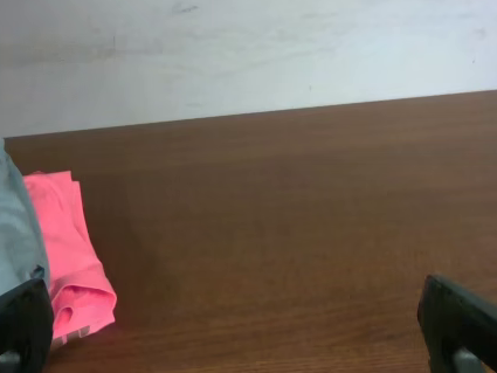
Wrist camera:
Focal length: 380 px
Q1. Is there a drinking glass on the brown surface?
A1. No, there is no drinking glass visible on the brown surface.

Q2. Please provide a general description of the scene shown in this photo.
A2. The photo shows a mostly bare, dark brown wooden surface with a pale wall or panel behind it. Pieces of fabric, one bright pink and one grey-blue, lie at the left side. Dark gripper parts are visible at the lower left and lower right edges.

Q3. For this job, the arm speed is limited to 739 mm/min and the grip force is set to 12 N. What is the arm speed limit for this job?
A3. The arm speed limit for this job is 739 mm/min.

Q4. Measure how far the folded coral-red tee at [67, 256] is from the gripper's fingertips. Tell me briefly.
A4. The folded coral-red tee at [67, 256] is 24.7 cm away.

